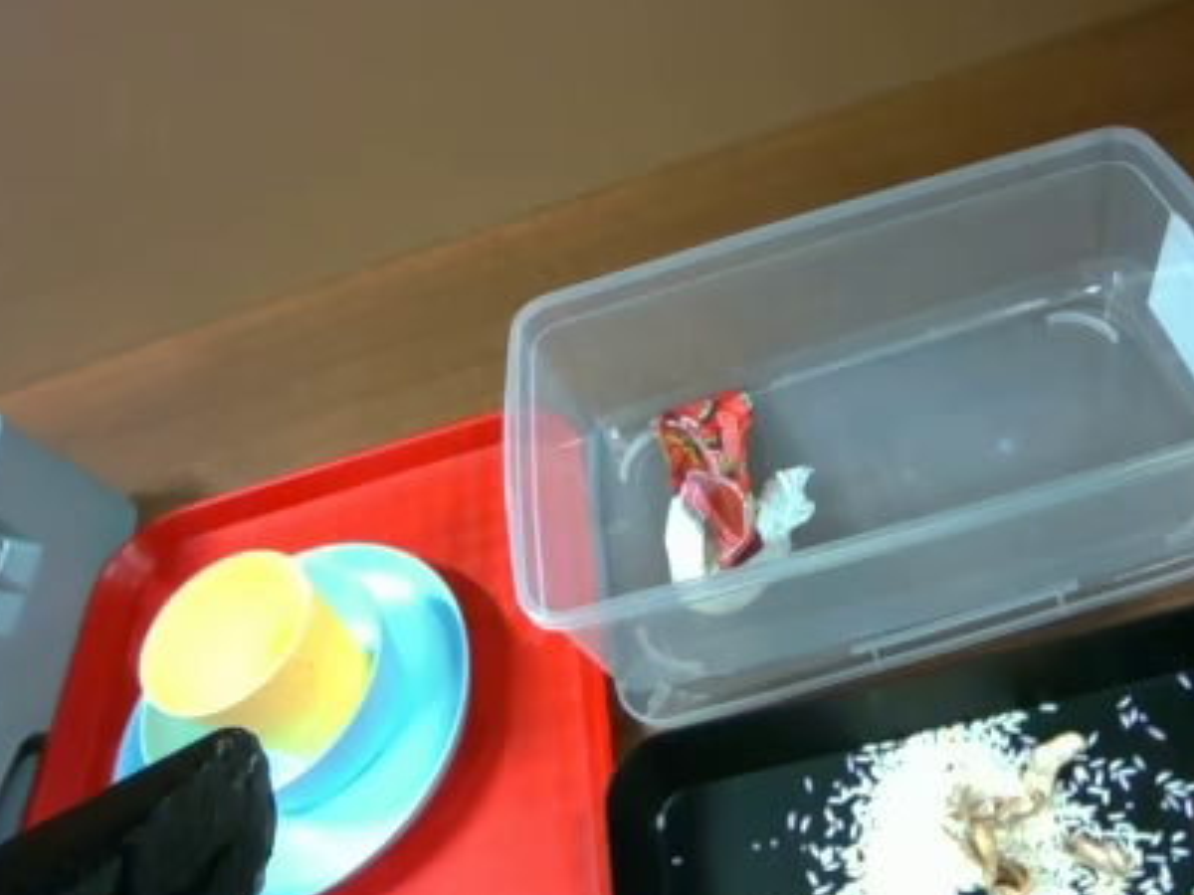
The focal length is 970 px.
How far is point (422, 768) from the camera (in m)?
0.428
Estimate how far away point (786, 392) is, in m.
0.529
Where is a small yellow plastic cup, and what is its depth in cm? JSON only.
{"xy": [255, 663], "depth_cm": 39.8}
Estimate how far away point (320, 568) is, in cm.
49.4
